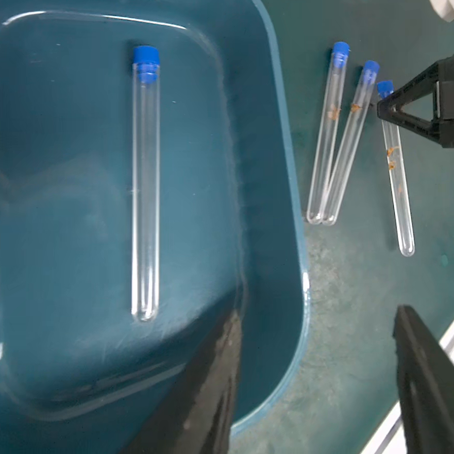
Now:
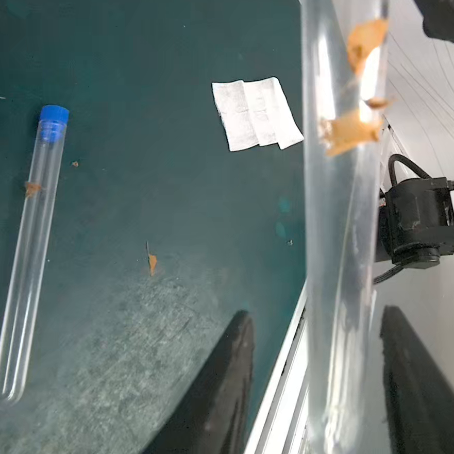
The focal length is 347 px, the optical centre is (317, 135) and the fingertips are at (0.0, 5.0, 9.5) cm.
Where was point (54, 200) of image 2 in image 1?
[363, 121]
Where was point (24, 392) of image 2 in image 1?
[335, 221]
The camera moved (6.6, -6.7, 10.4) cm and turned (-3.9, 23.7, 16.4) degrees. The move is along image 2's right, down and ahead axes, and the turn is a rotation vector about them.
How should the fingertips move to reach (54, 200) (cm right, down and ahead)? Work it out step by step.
In image 1: (363, 121)
Lens distortion: small
With the camera's turn undone = (363, 121) rotated by (3.9, -23.7, -16.4) degrees = (209, 105)
Shift in x = 209 − 54 = 155 px
Pixels from centre = 209 − 317 = -108 px
Depth = (focal length × move right − pixels from centre × move ahead) / shift = (347 × 6.6 − (-108) × 10.4) / 155 = (2290.2 − (-1123.2)) / 155 = 3413.4 / 155 = 22.0 cm
Right of the camera ≈ -16.7 cm
Down from the camera ≈ 3.9 cm
From the fingertips = (right, down, depth) − fingertips = (-16.7, 3.9, 22.0) − (0.0, 5.0, 9.5) = (-16.7, -1.1, 12.5) cm
If I closed now, would that point be between the fingertips? no
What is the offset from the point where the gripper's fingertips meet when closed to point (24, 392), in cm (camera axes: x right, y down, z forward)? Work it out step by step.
In image 1: (335, 221)
Lens distortion: small
With the camera's turn undone = (335, 221) rotated by (3.9, -23.7, -16.4) degrees = (211, 212)
Shift in x = 211 − 24 = 187 px
Pixels from centre = 211 − 317 = -106 px
Depth = (focal length × move right − pixels from centre × move ahead) / shift = (347 × 6.6 − (-106) × 10.4) / 187 = (2290.2 − (-1102.4)) / 187 = 3392.6 / 187 = 18.1 cm
Right of the camera ≈ -15.3 cm
Down from the camera ≈ 12.6 cm
From the fingertips = (right, down, depth) − fingertips = (-15.3, 12.6, 18.1) − (0.0, 5.0, 9.5) = (-15.3, 7.6, 8.6) cm
If I closed now, would that point be between the fingertips? no
